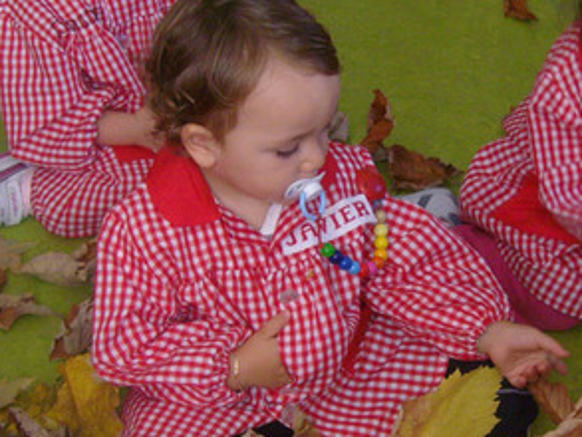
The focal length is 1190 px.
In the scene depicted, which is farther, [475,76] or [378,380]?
[475,76]

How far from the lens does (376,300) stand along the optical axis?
86.5 inches

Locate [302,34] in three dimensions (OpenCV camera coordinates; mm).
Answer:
(19, -292, 1925)

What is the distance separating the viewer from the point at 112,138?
2.75 metres

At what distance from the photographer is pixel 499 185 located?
8.20 feet

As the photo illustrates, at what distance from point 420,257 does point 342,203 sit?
189 mm

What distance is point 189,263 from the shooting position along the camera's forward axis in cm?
208

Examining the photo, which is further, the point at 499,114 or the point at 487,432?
the point at 499,114

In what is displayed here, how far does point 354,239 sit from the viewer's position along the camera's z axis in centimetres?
211

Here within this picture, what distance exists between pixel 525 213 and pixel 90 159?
1.02 metres

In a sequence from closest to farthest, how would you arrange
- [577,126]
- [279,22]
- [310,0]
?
[279,22], [577,126], [310,0]

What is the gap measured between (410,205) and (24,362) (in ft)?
2.97

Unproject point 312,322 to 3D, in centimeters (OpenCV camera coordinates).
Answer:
(4, 18, 208)

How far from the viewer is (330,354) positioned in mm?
2104

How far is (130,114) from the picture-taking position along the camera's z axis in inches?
109

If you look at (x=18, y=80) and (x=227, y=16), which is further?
(x=18, y=80)

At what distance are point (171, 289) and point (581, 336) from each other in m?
0.89

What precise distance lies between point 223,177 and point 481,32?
4.85 feet

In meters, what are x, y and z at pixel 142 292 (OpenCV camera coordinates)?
(-0.26, 0.13, 2.09)

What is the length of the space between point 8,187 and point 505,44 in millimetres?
1375

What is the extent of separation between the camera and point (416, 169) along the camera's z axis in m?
2.82

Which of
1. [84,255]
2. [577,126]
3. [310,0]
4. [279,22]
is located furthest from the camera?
[310,0]

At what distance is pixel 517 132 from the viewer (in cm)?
255
